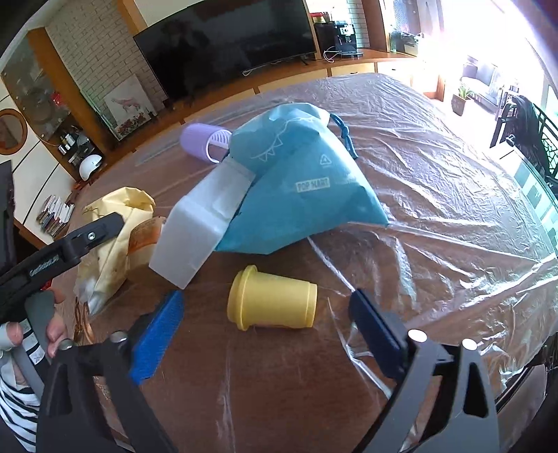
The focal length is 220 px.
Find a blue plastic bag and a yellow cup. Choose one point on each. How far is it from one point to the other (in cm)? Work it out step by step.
Blue plastic bag: at (309, 187), depth ≈ 10.1 cm
Yellow cup: at (260, 299), depth ≈ 10.2 cm
Difference across the image ≈ 5.9 cm
Depth difference = 10.2 - 10.1 = 0.1 cm
Distance = √(difference across the image² + depth difference²) = √(5.9² + 0.1²) = 5.9 cm
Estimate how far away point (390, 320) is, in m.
0.075
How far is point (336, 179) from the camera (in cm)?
10.0
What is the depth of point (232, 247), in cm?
10.7
